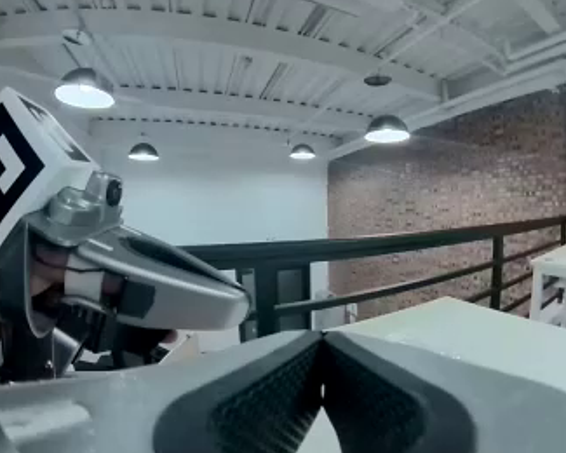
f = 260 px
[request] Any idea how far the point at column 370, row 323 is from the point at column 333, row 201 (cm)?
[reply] Roughly 563.4 centimeters.
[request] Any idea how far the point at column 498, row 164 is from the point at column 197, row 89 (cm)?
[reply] Roughly 440.0 centimeters.
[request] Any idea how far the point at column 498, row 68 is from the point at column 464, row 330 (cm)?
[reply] Roughly 306.0 centimeters.
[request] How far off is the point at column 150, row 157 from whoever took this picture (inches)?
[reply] It's roughly 152.9 inches from the lens.
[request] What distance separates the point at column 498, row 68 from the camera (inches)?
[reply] Close to 77.0 inches.
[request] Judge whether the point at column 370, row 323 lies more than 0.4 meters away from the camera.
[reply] yep
